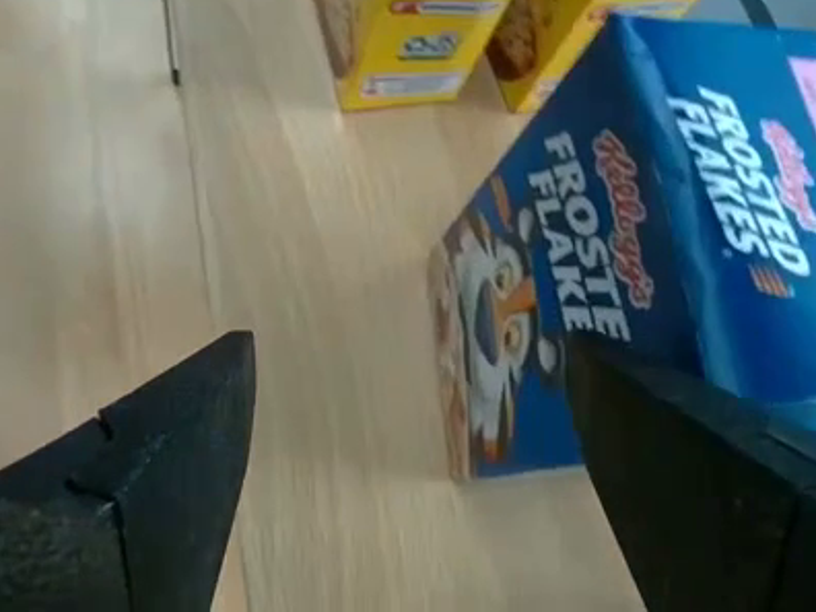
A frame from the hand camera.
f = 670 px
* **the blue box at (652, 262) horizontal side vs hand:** right
